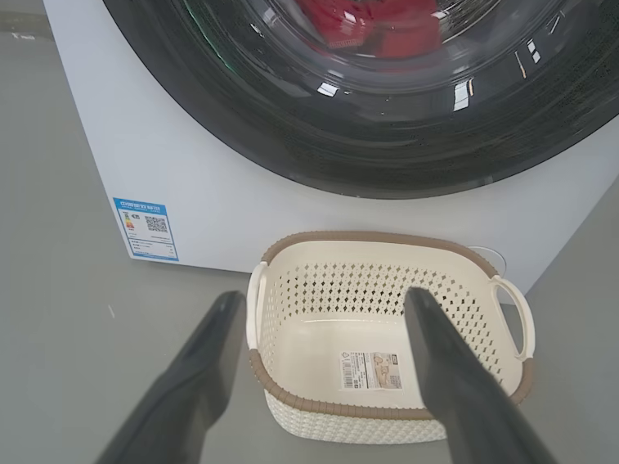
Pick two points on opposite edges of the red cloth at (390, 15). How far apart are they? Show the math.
Physical span ≈ 12.5 cm
Endpoints: (315, 27), (436, 9)
Span in the image = √((436 − 315)² + (27 − 9)²) = 122 px
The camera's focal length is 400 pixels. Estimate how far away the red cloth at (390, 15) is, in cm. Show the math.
Depth = focal length × physical span / span in the image = 400 × 12.5 / 122 = 41.0 cm
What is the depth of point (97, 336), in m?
0.531
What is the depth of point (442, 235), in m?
0.516
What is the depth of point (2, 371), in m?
0.484
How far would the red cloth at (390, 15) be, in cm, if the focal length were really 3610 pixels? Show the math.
Depth = focal length × physical span / span in the image = 3610 × 12.5 / 122 = 369.9 cm
